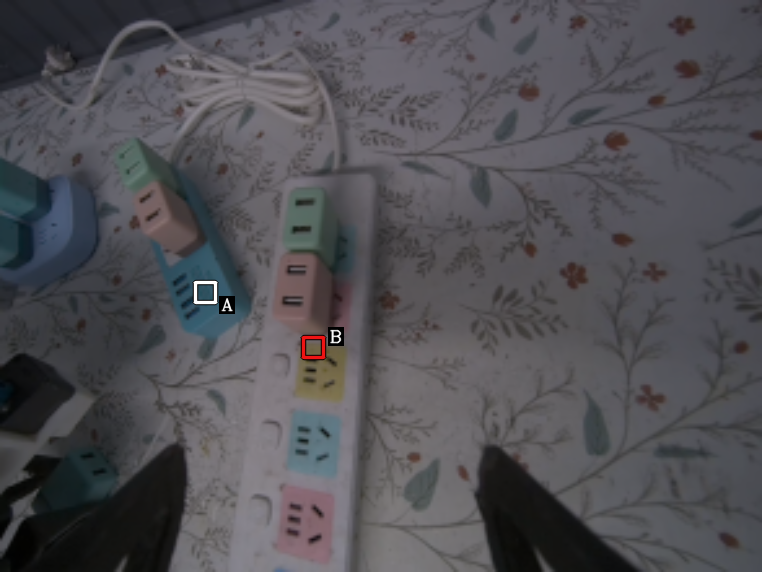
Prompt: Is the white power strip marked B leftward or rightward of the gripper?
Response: Left

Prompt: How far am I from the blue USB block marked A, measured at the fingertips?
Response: Roughly 7.8 inches

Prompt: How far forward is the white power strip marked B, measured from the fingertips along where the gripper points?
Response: Roughly 4.7 inches

